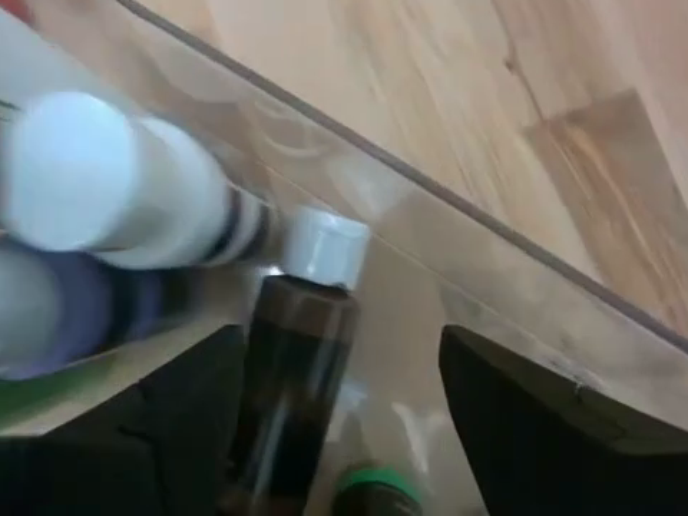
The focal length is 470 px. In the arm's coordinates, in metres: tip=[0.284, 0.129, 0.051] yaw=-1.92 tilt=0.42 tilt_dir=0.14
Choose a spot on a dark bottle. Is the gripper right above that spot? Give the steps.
Dark bottle: at (304, 314)
Going straight down, the gripper lands at: (373, 316)
Offset right in the image ≈ -0.017 m
Offset up in the image ≈ 0.005 m
Image right, in the arm's axes = (cos(yaw), sin(yaw)) = (cos(-1.92), sin(-1.92)) = (-0.342, -0.940)
Image up, in the arm's axes = (-sin(yaw), cos(yaw)) = (0.940, -0.342)
Move = offset right · image right + offset up · image up = -0.017 · (-0.342, -0.940) + 0.005 · (0.940, -0.342) = (0.011, 0.014) m
Target = tip + move = (0.284, 0.129) + (0.011, 0.014) = (0.295, 0.143) m
Length of the move = √(0.011² + 0.014²) = 0.018 m
Lined up (within 0.02 m)? 0.018 < 0.02, so yes
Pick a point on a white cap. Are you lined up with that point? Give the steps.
White cap: at (327, 238)
Going straight down, the gripper lands at: (373, 316)
Offset right in the image ≈ -0.011 m
Offset up in the image ≈ 0.028 m
Image right, in the arm's axes = (cos(yaw), sin(yaw)) = (cos(-1.92), sin(-1.92)) = (-0.342, -0.940)
Image up, in the arm's axes = (-sin(yaw), cos(yaw)) = (0.940, -0.342)
Move = offset right · image right + offset up · image up = -0.011 · (-0.342, -0.940) + 0.028 · (0.940, -0.342) = (0.030, 0.001) m
Target = tip + move = (0.284, 0.129) + (0.030, 0.001) = (0.314, 0.130) m
Length of the move = √(0.030² + 0.001²) = 0.030 m
Lined up (within 0.02 m)? 0.030 ≥ 0.02, so no
